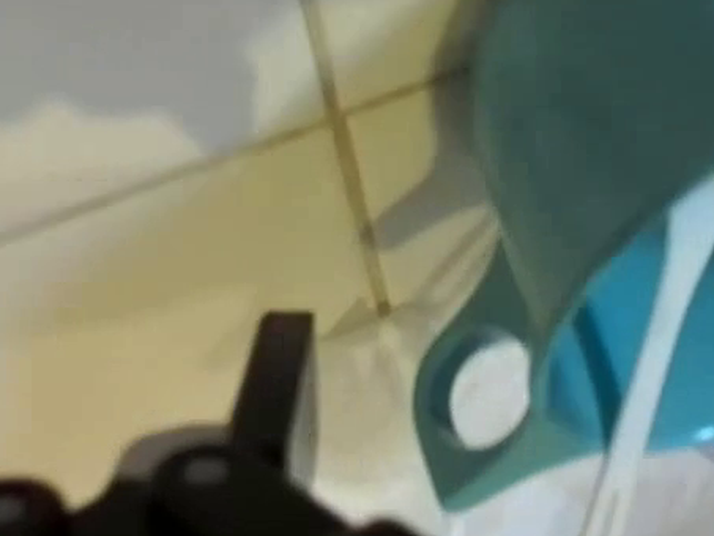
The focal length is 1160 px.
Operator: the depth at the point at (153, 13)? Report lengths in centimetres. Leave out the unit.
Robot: 18.0
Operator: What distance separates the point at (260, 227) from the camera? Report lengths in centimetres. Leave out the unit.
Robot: 23.1
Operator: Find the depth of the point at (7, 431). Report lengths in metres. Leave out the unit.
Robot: 0.256
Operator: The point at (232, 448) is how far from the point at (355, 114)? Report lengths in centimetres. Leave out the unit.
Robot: 10.5
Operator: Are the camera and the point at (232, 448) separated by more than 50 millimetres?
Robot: yep
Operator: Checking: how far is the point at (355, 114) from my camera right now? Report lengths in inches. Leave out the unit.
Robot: 8.4
